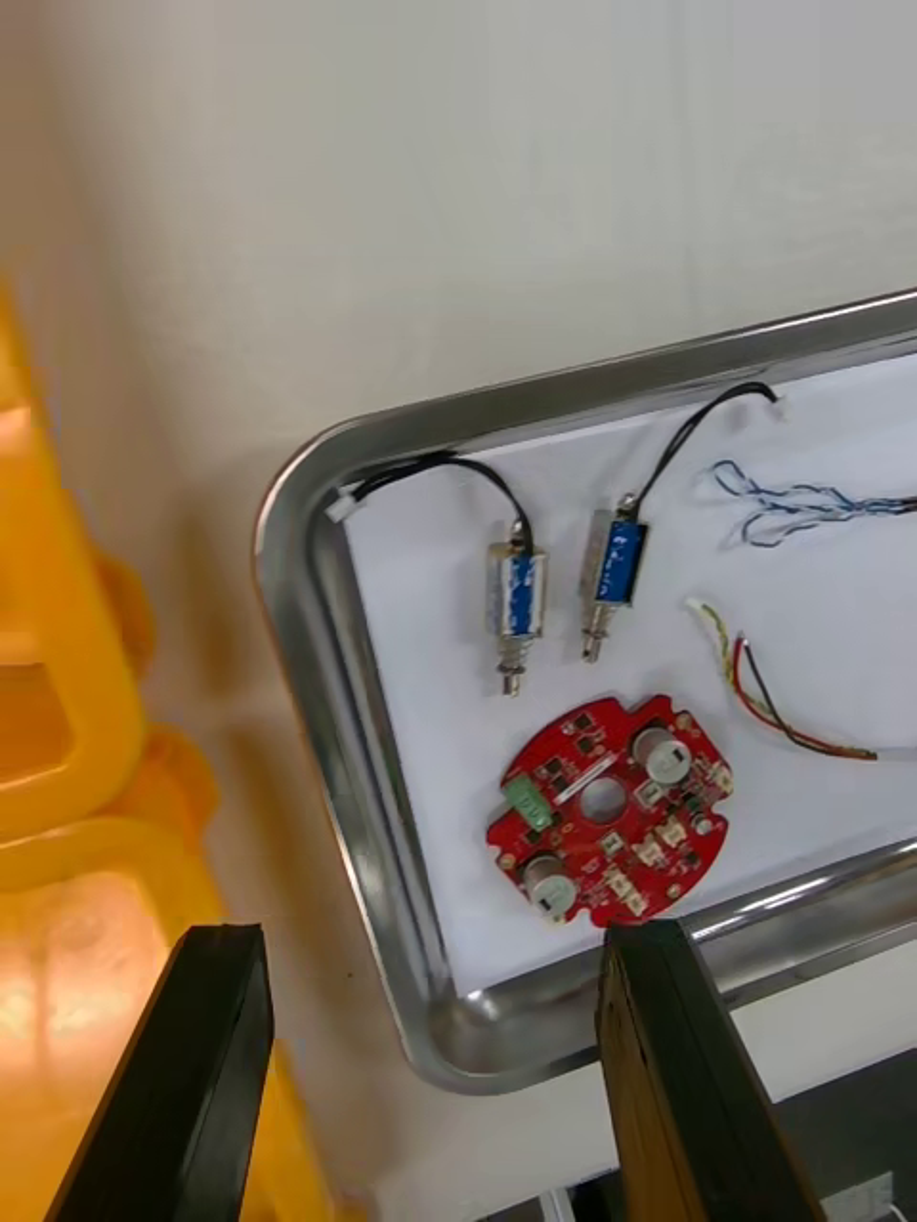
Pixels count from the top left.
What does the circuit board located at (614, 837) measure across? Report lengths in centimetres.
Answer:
Close to 9.1 cm.
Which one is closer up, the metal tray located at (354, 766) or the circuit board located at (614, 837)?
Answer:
The metal tray sits closer.
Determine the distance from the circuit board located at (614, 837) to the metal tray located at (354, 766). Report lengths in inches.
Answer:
Straight line: 4.4 in.
